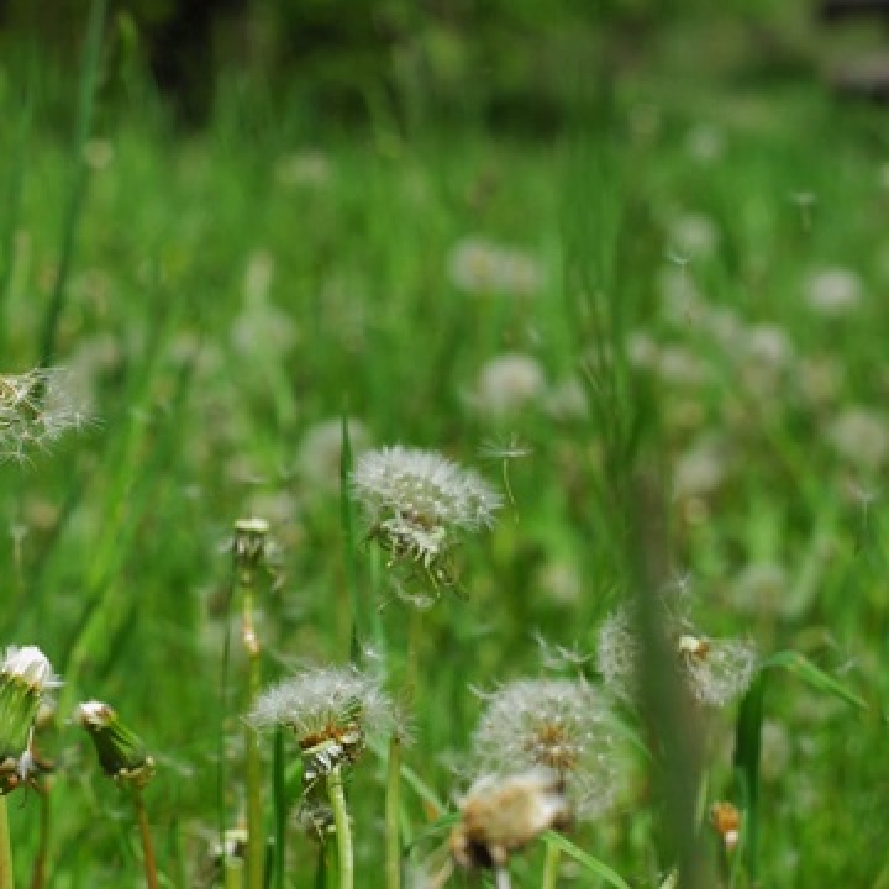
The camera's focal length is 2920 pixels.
| depth of the dandelion seed head at (329, 714) | 61.6 cm. |
| the dandelion seed head at (329, 714) actual length | 3.2 cm. |
